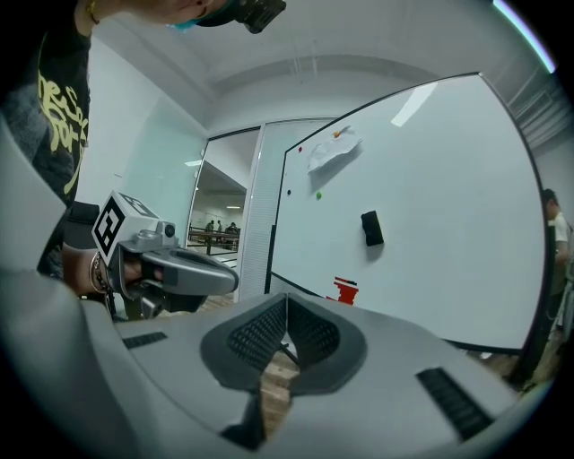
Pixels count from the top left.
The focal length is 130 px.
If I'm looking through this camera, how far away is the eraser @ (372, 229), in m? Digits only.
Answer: 0.363
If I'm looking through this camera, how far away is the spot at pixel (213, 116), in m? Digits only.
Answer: 1.266
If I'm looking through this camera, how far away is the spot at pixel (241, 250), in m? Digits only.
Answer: 1.068
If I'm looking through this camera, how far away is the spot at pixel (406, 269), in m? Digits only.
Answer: 0.275
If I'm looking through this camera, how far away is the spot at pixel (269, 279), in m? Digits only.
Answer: 0.780
